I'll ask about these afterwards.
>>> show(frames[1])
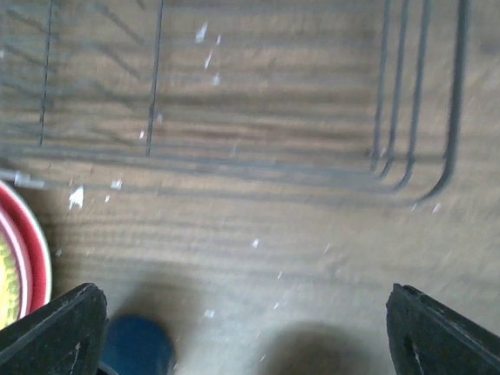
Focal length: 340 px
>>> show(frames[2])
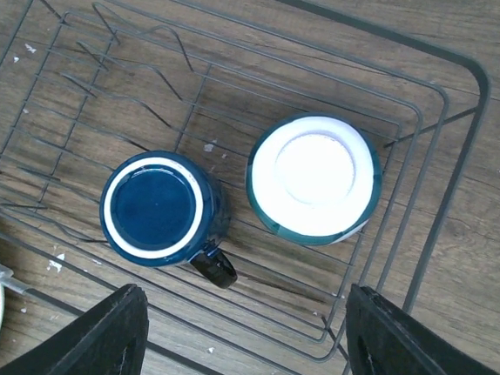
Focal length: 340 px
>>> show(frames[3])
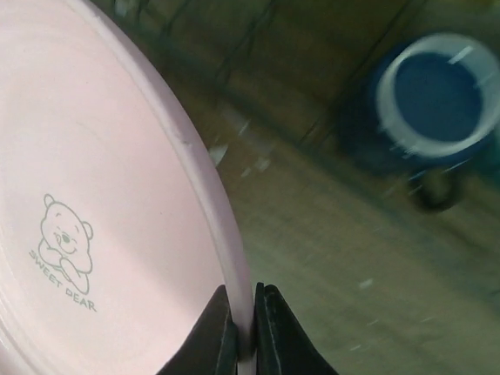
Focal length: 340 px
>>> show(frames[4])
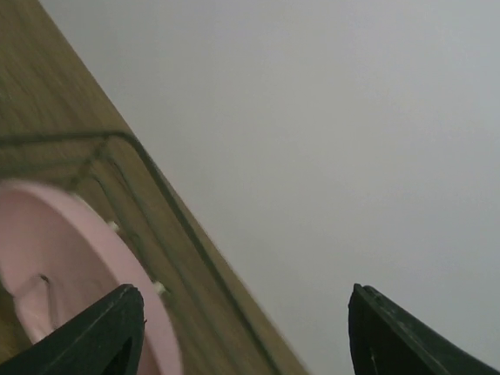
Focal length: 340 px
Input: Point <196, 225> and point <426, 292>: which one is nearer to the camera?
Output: point <426, 292>
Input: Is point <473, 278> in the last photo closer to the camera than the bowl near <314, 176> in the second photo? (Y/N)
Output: N.
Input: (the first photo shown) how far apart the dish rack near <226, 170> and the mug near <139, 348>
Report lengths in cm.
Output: 16.4
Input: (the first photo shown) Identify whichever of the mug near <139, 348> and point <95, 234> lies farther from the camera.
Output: point <95, 234>
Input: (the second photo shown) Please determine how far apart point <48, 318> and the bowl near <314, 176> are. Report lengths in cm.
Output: 29.6
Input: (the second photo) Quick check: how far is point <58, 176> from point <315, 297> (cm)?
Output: 28.7
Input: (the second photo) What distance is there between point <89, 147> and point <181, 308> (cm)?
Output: 19.0
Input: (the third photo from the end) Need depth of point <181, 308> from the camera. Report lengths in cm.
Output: 32.7
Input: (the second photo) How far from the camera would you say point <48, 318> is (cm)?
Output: 33.3
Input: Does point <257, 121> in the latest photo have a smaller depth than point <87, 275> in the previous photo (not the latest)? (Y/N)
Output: N.
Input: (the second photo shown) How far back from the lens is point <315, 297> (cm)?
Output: 32.1
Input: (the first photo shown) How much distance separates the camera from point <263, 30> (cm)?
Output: 30.1
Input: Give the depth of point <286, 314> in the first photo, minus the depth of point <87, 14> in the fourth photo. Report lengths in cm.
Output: -20.2
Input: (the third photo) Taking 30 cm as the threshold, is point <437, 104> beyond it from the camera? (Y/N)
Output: N.
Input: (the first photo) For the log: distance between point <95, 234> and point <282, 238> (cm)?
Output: 17.8
